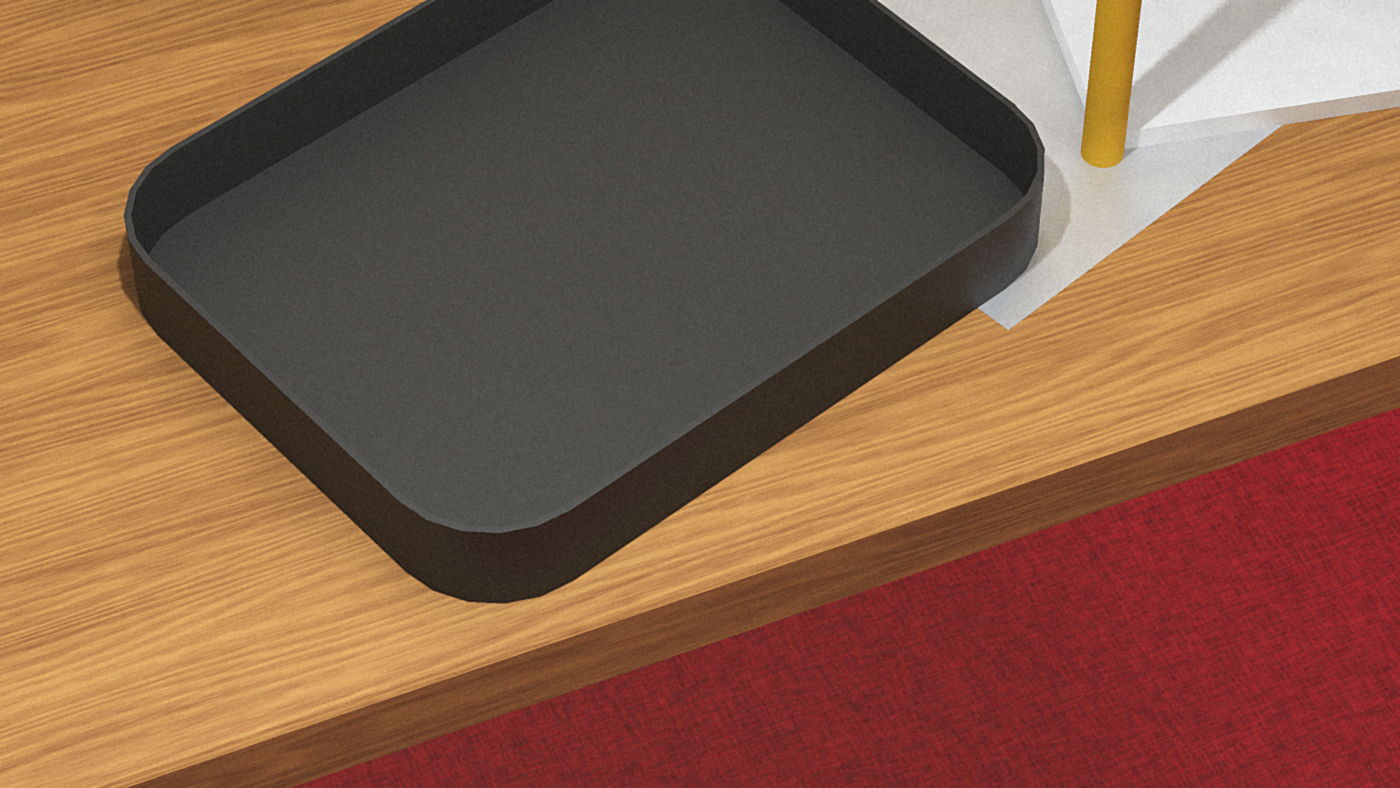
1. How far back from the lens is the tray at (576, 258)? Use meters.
Estimated at 1.17 meters.
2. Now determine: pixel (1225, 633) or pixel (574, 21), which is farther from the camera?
I think pixel (1225, 633).
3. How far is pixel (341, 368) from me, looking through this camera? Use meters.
It's roughly 1.14 meters from the lens.
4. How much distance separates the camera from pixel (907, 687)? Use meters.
The camera is 2.21 meters from pixel (907, 687).
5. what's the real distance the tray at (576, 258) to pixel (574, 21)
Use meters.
Looks like 0.11 meters.
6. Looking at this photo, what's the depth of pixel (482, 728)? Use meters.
It's roughly 2.19 meters from the lens.
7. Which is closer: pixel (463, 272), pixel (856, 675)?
Pixel (463, 272) is nearer the lens.
